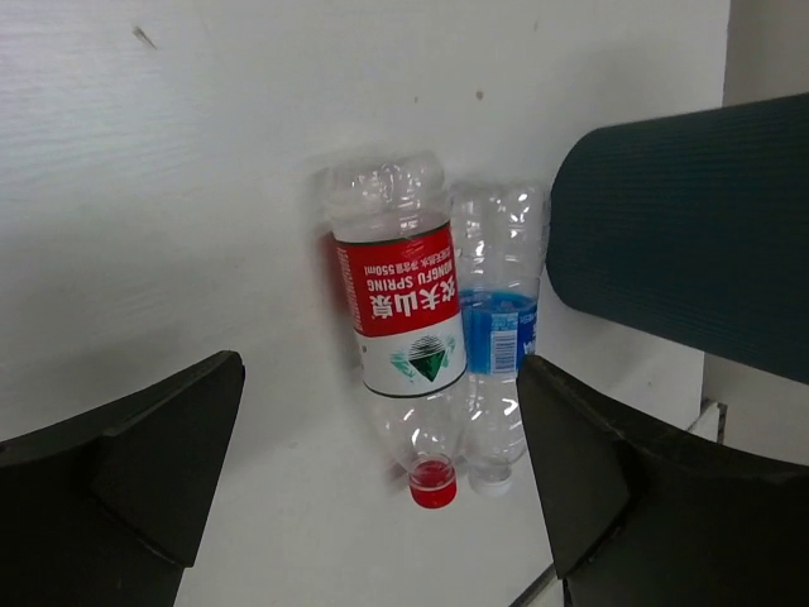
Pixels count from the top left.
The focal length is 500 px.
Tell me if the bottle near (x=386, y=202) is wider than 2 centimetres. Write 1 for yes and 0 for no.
1
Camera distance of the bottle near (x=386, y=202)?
The camera is 24.1 centimetres from the bottle near (x=386, y=202).
